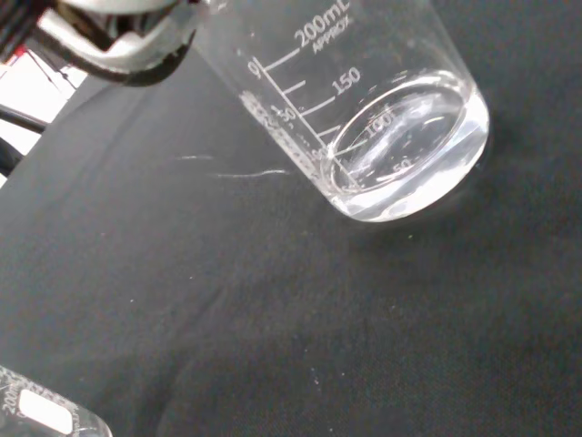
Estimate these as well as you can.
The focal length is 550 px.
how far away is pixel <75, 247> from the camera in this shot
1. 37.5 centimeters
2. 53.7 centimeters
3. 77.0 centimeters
1
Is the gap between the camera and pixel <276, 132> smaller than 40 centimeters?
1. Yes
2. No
1
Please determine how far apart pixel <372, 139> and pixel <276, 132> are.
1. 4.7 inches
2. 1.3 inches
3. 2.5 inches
2
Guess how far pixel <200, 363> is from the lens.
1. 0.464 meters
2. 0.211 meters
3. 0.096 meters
2
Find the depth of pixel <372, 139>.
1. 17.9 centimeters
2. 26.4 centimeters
1
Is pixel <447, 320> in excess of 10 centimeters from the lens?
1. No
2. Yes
2
